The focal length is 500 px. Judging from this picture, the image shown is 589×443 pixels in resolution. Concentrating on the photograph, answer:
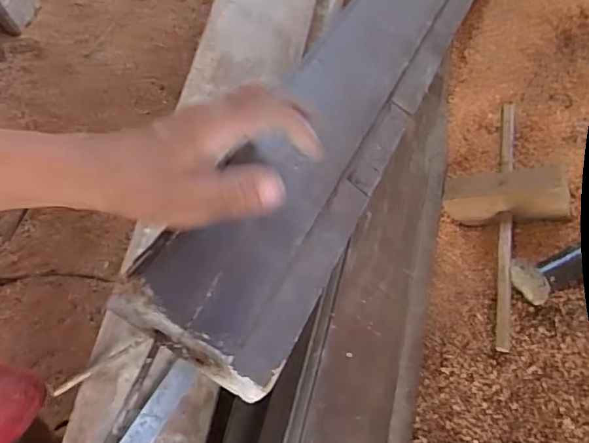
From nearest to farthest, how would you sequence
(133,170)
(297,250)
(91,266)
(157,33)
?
(133,170)
(297,250)
(91,266)
(157,33)

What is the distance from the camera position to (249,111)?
338mm

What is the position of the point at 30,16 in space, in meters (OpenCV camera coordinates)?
(-0.777, -0.602, 1.485)

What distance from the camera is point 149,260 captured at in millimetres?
346

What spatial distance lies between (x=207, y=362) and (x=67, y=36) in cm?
145.7

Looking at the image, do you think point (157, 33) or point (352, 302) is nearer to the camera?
point (352, 302)

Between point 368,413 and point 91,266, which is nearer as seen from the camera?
point 368,413

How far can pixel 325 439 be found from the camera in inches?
15.37

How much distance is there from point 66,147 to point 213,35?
1.352 ft

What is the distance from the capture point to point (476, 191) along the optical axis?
1.902 feet

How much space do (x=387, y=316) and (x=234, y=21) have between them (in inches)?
17.60

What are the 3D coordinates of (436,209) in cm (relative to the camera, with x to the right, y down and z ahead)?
(16.7, -1.4, 59.4)

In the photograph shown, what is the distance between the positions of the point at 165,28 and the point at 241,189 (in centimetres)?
142.8

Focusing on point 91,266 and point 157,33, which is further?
point 157,33

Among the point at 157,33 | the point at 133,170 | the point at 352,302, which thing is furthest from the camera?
the point at 157,33

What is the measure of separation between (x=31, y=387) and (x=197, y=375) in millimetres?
357

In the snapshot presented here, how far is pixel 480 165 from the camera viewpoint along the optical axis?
634 mm

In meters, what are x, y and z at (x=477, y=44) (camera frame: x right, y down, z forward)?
(0.268, -0.259, 0.741)

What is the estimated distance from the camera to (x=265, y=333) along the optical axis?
14.24 inches

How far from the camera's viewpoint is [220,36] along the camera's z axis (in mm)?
669

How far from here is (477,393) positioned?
489mm

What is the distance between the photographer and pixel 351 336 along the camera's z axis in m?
0.445

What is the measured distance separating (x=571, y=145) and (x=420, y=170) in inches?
7.43
